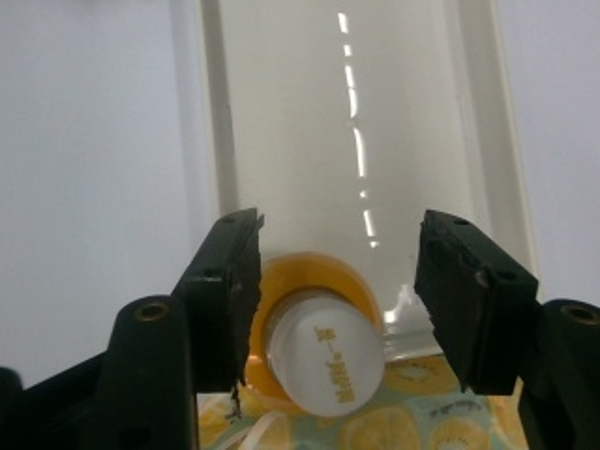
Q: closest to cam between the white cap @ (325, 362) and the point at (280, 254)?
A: The white cap @ (325, 362).
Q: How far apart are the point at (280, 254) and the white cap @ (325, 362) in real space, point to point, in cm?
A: About 14.3 centimeters, straight-line.
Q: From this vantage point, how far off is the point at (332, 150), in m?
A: I'd say 0.290 meters.
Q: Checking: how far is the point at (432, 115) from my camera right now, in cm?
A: 30.5 centimeters.
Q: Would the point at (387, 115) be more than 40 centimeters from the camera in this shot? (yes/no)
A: No
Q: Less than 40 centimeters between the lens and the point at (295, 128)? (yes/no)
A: Yes
